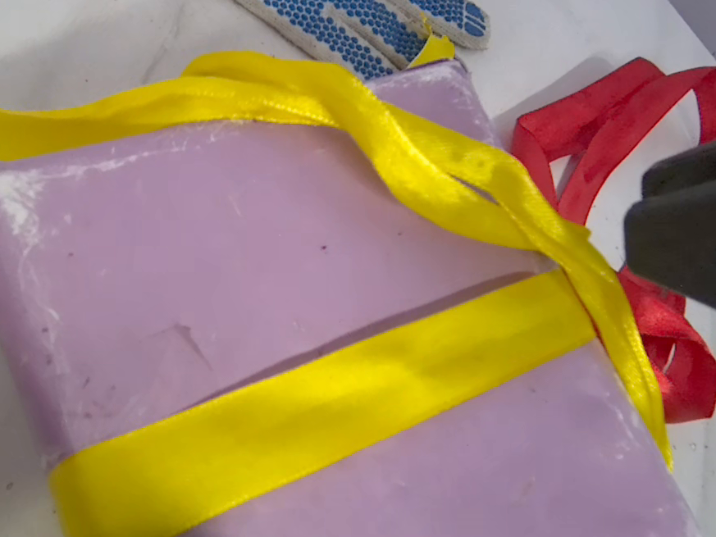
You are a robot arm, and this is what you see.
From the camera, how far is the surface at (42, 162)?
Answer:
98 mm, roughly.
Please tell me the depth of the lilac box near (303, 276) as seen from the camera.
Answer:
The camera is 121 mm from the lilac box near (303, 276).
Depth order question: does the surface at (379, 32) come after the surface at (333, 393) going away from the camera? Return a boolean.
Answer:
True
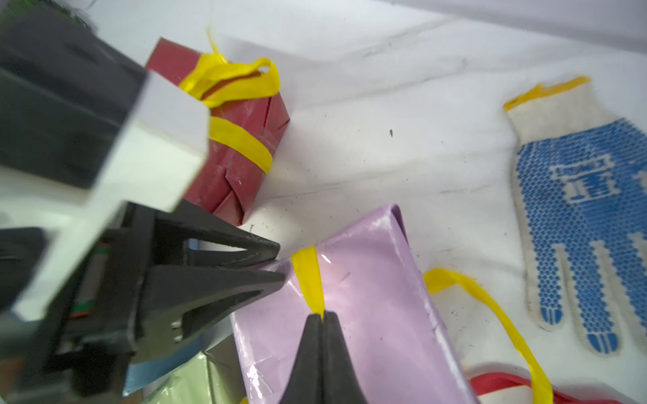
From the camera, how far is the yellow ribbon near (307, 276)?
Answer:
155 mm, roughly.
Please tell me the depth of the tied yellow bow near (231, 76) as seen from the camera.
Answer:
The camera is 198 mm from the tied yellow bow near (231, 76).
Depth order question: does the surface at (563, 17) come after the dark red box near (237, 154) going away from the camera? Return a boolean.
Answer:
True
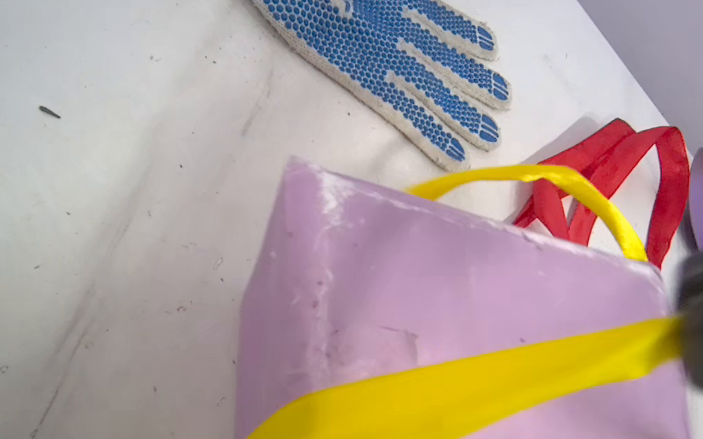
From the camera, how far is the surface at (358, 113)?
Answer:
261 mm, roughly.
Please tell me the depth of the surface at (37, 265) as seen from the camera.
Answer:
The camera is 152 mm from the surface at (37, 265).
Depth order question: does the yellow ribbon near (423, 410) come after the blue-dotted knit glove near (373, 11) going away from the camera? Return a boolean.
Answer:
False
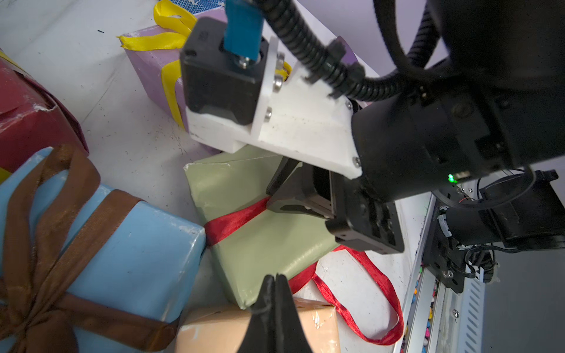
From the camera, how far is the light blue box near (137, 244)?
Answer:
137 mm, roughly.
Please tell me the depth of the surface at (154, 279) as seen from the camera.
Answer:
The camera is 133 mm from the surface at (154, 279).
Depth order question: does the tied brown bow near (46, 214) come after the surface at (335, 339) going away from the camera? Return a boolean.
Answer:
False
